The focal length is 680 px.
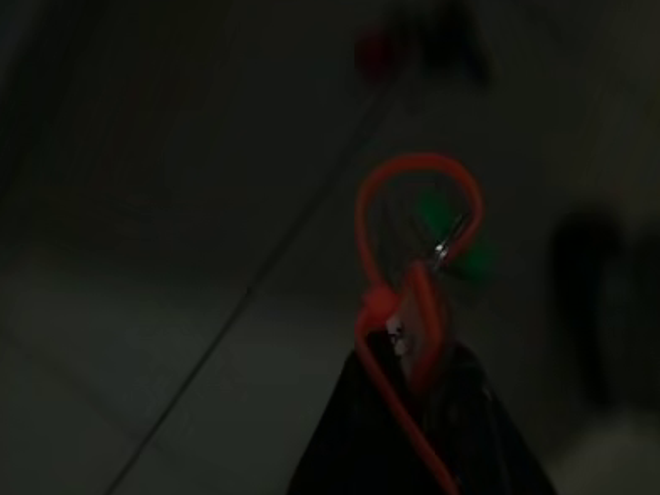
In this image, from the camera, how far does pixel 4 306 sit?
84.0 cm

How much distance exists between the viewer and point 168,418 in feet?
2.622

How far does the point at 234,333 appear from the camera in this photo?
2.440ft

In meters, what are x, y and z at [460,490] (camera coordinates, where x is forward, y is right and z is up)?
(0.071, 0.014, -0.026)

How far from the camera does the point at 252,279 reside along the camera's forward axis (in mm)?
722

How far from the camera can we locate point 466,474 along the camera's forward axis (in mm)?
73

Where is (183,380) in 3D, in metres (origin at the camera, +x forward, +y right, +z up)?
(0.779, -0.168, -0.154)

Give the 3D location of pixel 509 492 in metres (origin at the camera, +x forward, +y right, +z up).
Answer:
(0.070, 0.019, -0.026)

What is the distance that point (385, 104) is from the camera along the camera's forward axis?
24.74 inches

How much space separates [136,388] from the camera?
0.802m

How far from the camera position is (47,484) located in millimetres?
869

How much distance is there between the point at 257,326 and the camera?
28.73 inches
